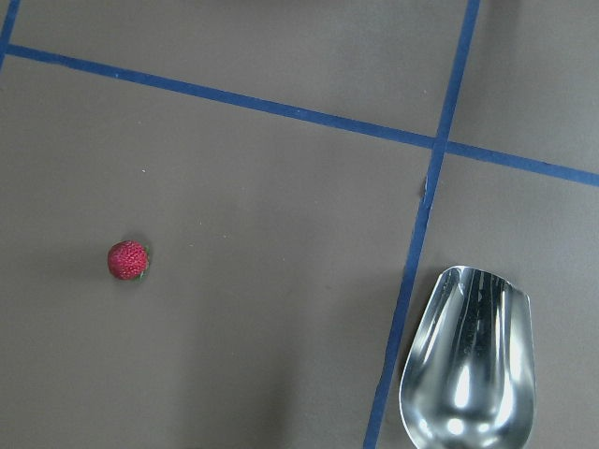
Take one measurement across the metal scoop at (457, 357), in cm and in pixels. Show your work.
True span: about 9.5 cm
Edges: (407, 357), (533, 357)
Span in pixels = 533 - 407 = 126 px
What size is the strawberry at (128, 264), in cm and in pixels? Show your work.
True span: about 3.2 cm
Edges: (128, 240), (128, 280)
Span in pixels = 280 - 240 = 40 px
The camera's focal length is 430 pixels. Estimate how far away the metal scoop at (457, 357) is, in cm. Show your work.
Distance = focal length * true span / span in pixels = 430 * 9.5 / 126 = 32.4 cm
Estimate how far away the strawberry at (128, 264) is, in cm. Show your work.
Distance = focal length * true span / span in pixels = 430 * 3.2 / 40 = 34.4 cm
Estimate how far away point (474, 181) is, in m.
0.359
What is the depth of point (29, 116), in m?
0.383
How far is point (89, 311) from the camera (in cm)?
36.9
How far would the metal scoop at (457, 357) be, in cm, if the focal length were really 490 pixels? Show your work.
Distance = focal length * true span / span in pixels = 490 * 9.5 / 126 = 36.9 cm
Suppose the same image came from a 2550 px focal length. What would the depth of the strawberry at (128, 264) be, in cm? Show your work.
Distance = focal length * true span / span in pixels = 2550 * 3.2 / 40 = 204.0 cm
